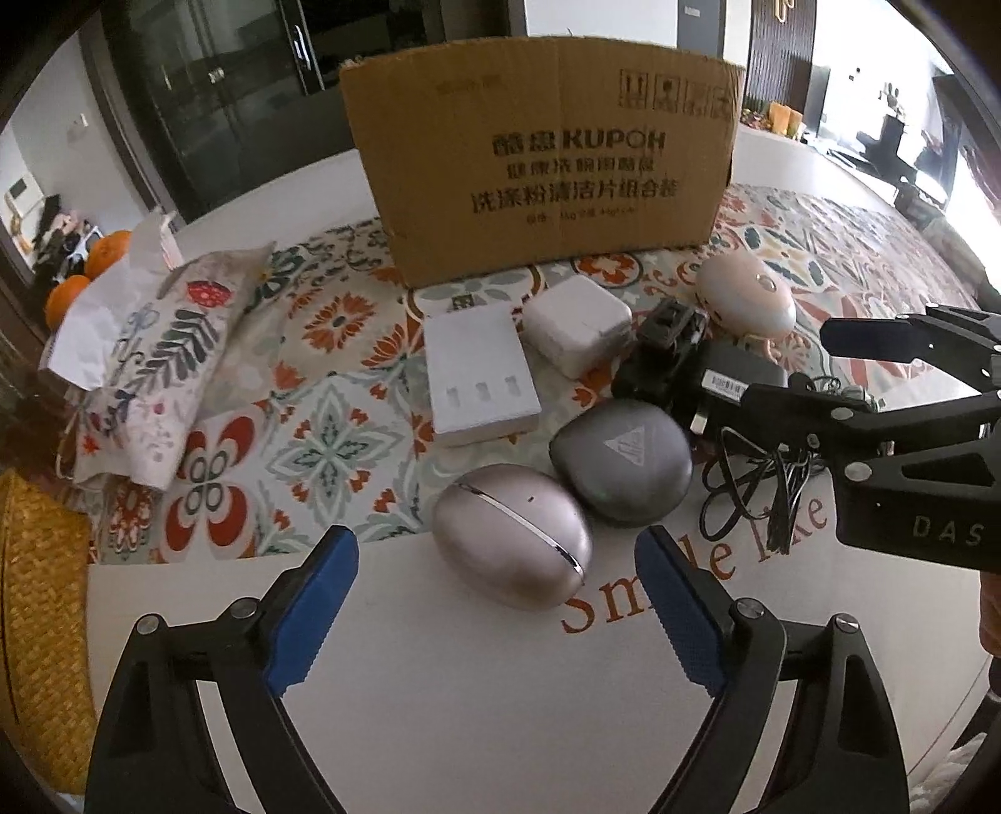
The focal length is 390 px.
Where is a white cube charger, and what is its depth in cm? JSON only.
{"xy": [575, 323], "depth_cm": 17.4}
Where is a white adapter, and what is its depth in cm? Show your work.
Location: (481, 382)
Edges: (429, 383), (527, 364)
Size in pixels = √((527 - 429)² + (383 - 364)²) = 100 px
Real size ≈ 4.7 cm
Depth = focal length × real size / size in pixels = 390 × 4.7 / 100 = 18.3 cm
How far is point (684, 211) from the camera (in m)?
0.21
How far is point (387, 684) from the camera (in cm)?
12.7
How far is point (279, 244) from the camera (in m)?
0.31
